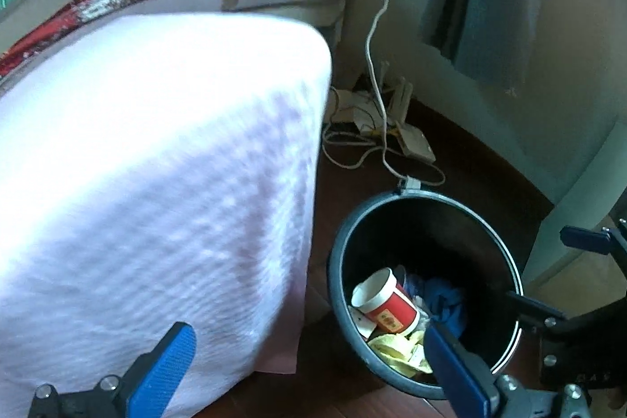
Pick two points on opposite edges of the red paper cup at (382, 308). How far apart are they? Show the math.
True size ~ 5.6 cm
Edge pixels: (369, 318), (405, 294)
Size in the image = sqrt((405 - 369)**2 + (318 - 294)**2) = 43 px
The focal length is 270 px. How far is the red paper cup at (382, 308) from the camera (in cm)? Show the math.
Distance from the camera = focal length * true size / size in the image = 270 * 5.6 / 43 = 35.2 cm
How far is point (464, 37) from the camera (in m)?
0.403
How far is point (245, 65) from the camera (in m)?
0.088
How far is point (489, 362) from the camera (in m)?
0.224
